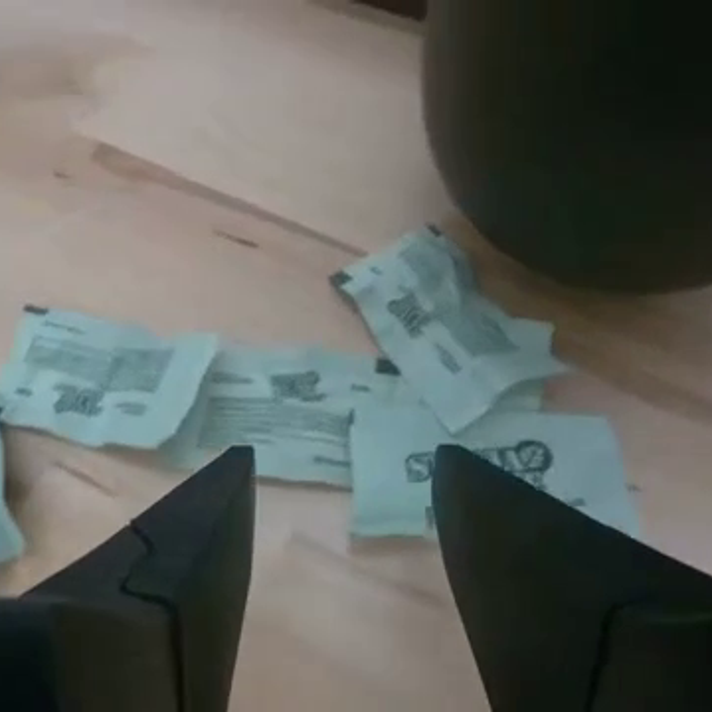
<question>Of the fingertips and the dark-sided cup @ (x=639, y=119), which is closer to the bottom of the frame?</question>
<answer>The fingertips</answer>
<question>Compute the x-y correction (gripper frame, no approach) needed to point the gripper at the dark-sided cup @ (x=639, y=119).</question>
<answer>5.1 cm to the right; 5.6 cm up</answer>
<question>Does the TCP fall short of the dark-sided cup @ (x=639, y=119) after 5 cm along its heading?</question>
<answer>No</answer>
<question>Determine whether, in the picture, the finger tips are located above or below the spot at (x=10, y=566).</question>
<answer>Above</answer>
